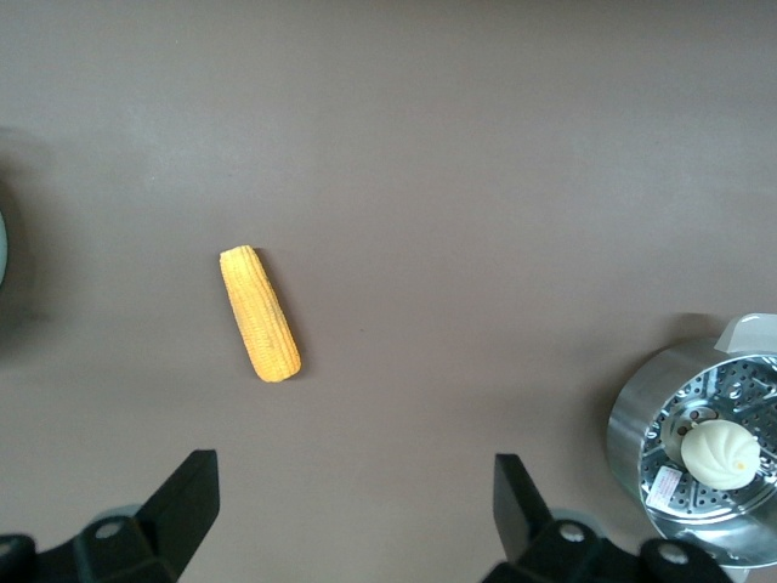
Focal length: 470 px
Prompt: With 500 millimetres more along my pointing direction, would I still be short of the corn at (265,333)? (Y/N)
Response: N.

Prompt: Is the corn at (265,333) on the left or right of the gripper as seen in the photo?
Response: Left.

